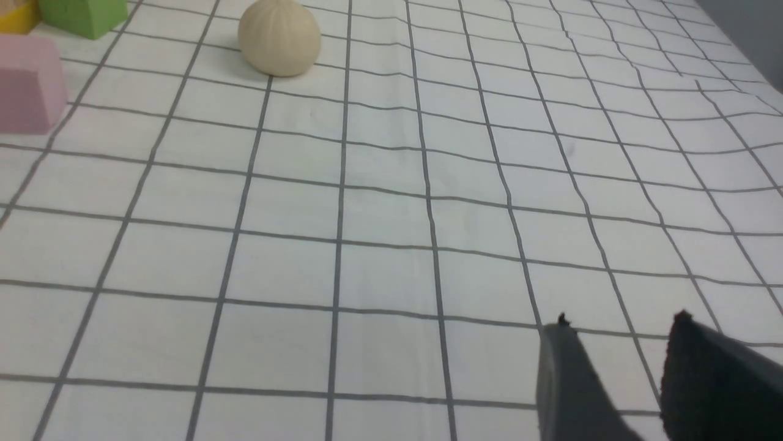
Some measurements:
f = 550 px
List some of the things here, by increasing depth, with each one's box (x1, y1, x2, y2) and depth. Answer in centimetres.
pink block: [0, 34, 67, 134], 26.5 cm
beige round object: [238, 0, 321, 77], 33.7 cm

